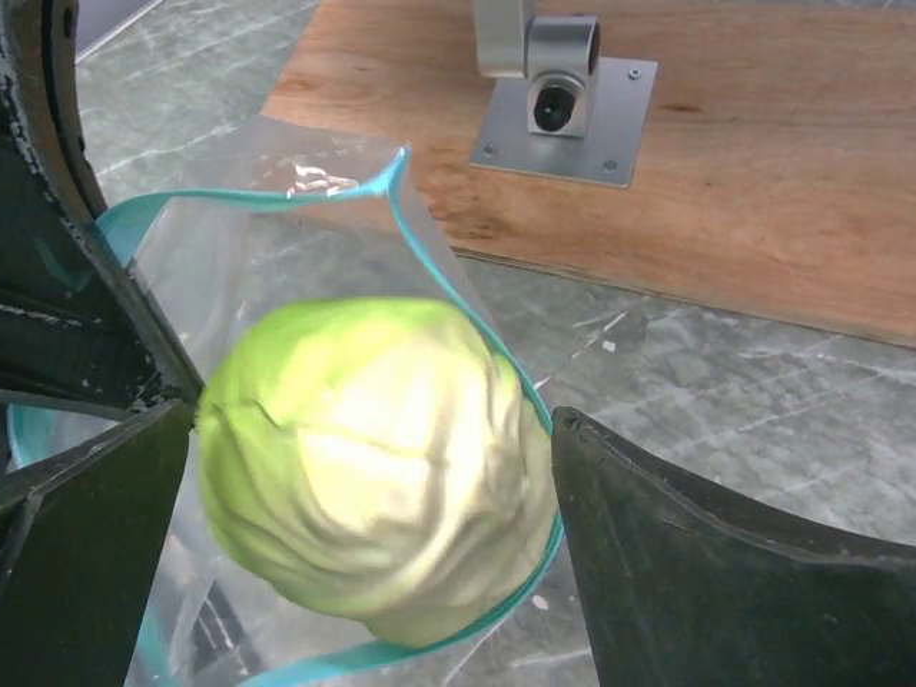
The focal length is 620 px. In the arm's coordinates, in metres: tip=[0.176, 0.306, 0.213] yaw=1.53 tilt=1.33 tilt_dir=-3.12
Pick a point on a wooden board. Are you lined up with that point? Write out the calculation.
Wooden board: at (789, 215)
Spot straight below the gripper: (365, 418)
Gap right in the picture: about 0.188 m
Gap up in the picture: about 0.165 m
Picture right, in the arm's axes = (cos(yaw), sin(yaw)) = (cos(1.53), sin(1.53)) = (0.041, 0.999)
Picture up, in the arm's axes = (-sin(yaw), cos(yaw)) = (-0.999, 0.041)
Move = gap right * picture right + gap up * picture up = 0.188 * (0.041, 0.999) + 0.165 * (-0.999, 0.041) = (-0.157, 0.195) m
Target = tip + move = (0.176, 0.306) + (-0.157, 0.195) = (0.019, 0.501) m
Distance to move = sqrt((-0.157)^2 + 0.195^2) = 0.250 m
Lined up (within 0.02 m)? 0.250 >= 0.02, so no
